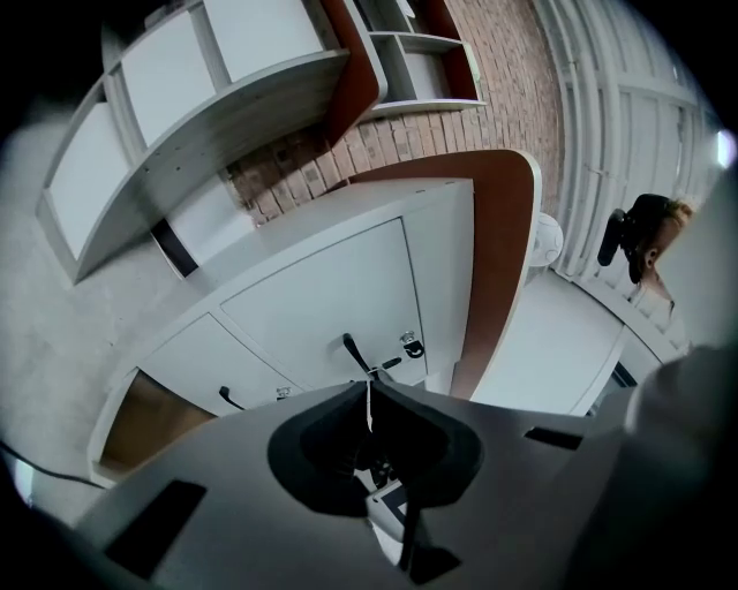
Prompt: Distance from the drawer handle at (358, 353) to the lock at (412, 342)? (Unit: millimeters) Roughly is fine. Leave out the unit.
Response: 72

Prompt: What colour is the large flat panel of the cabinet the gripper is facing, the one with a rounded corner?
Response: The panel is reddish-brown.

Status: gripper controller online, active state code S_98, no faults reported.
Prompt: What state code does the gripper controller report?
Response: The gripper controller reports state code S_98.

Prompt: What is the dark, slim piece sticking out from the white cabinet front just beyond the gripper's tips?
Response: It is a black handle on the cabinet.

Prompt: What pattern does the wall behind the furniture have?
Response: A brick pattern

